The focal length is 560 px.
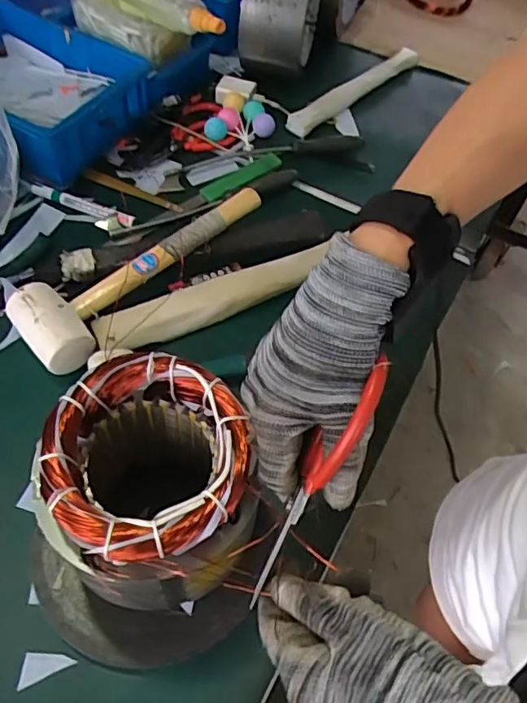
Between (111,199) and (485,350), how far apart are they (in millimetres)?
1148

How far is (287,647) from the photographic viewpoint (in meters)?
0.286

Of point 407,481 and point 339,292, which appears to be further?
point 407,481

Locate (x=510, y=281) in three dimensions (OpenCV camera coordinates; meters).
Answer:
(0.678, -0.193, 1.527)

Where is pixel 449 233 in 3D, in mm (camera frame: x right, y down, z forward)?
(100, -64, 299)

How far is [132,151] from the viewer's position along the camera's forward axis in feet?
2.360

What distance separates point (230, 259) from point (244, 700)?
42.3 centimetres

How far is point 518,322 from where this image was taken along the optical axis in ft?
5.030

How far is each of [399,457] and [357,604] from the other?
3.411 feet

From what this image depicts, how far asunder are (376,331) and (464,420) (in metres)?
1.259

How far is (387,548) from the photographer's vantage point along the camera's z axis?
119.4cm

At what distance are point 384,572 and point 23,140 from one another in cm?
103.6

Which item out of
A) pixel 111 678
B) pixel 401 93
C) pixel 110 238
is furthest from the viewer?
pixel 401 93

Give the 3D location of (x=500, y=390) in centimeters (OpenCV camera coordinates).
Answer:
(63.1, 10.5, 147.8)

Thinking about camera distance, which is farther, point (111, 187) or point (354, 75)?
point (354, 75)

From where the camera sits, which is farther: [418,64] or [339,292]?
[418,64]

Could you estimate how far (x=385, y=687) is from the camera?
0.253 meters

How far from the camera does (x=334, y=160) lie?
74.6 centimetres

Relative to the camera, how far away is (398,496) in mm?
1252

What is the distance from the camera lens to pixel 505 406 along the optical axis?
4.808 feet

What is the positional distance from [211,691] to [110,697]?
0.249ft

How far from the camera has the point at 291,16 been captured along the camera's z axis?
0.751 meters

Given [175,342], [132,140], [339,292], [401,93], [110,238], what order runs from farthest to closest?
[401,93], [132,140], [110,238], [175,342], [339,292]
